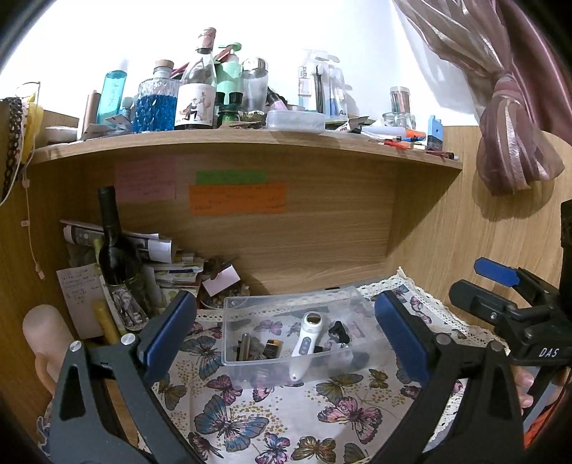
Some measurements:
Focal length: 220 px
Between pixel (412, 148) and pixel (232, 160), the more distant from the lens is pixel (232, 160).
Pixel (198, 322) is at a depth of 0.370 m.
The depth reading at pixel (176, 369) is 0.271 m.
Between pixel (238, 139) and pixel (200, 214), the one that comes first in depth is pixel (238, 139).
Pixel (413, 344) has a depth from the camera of 0.067 m.
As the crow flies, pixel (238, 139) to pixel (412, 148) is 0.262 m.
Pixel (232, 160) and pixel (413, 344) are 0.434 m apart.
